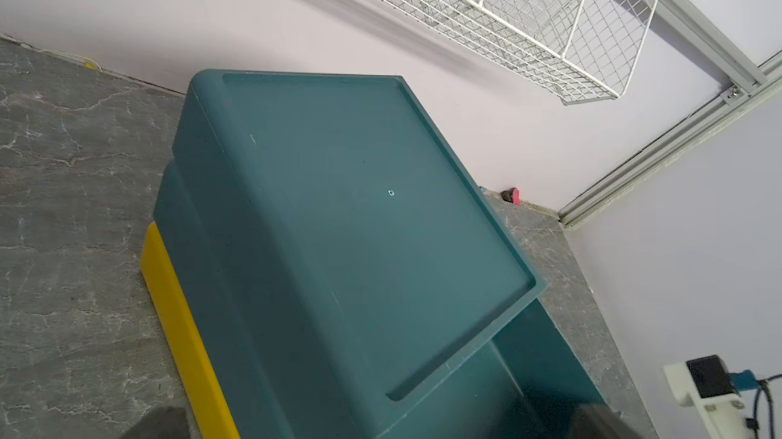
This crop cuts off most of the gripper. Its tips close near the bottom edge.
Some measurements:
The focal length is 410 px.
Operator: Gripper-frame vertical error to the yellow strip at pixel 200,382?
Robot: 16.4 centimeters down.
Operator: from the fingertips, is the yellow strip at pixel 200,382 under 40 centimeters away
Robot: Yes.
